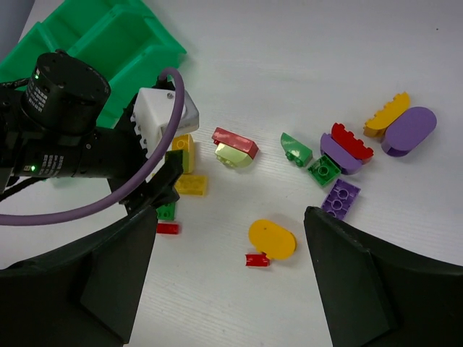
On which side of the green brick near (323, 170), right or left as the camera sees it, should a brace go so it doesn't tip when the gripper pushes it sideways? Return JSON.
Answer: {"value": "right"}
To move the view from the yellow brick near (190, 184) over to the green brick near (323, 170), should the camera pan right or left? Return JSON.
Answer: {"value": "right"}
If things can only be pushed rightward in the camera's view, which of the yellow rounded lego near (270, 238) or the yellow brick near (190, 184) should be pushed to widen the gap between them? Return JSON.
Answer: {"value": "the yellow rounded lego"}
